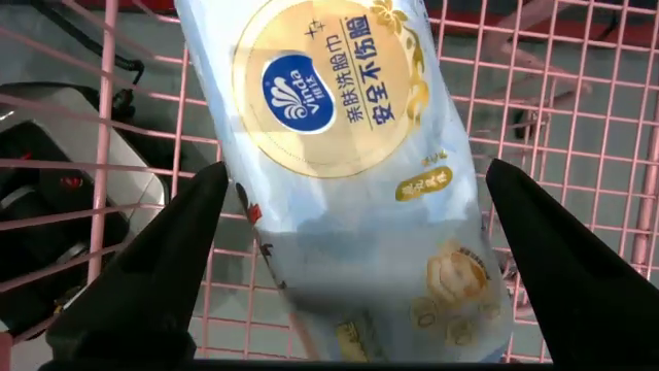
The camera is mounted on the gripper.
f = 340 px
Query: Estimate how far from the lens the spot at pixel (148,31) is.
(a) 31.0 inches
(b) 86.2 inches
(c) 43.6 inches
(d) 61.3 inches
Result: (a) 31.0 inches
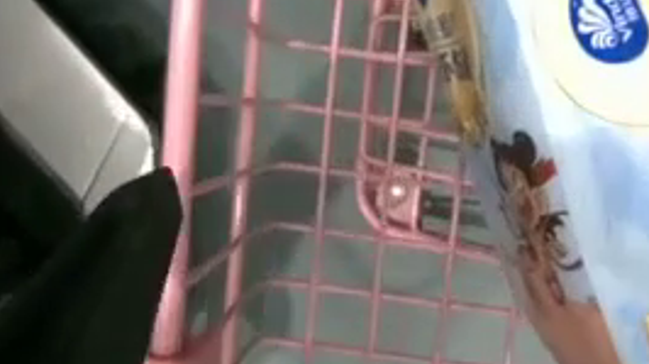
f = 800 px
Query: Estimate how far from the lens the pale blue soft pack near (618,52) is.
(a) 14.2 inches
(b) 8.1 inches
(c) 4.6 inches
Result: (b) 8.1 inches
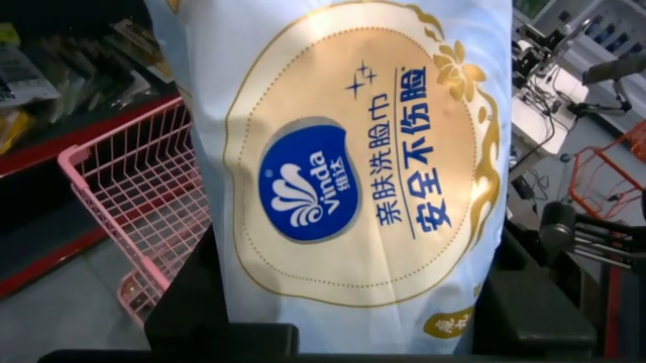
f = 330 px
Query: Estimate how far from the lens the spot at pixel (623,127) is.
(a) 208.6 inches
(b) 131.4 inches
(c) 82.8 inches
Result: (b) 131.4 inches
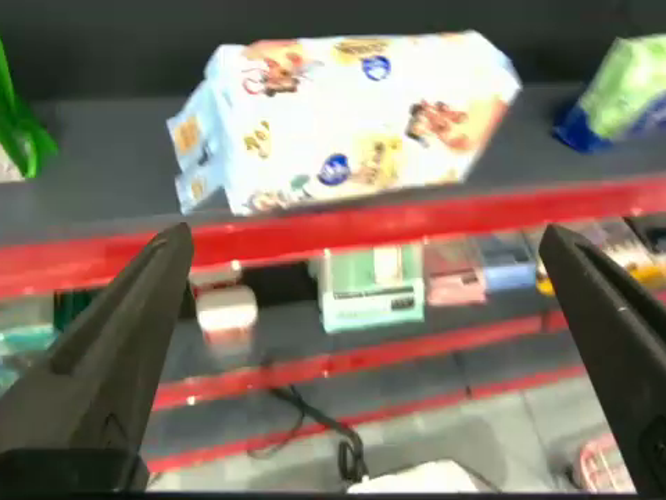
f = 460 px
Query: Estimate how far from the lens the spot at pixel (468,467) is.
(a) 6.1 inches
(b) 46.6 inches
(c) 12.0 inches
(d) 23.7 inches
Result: (b) 46.6 inches
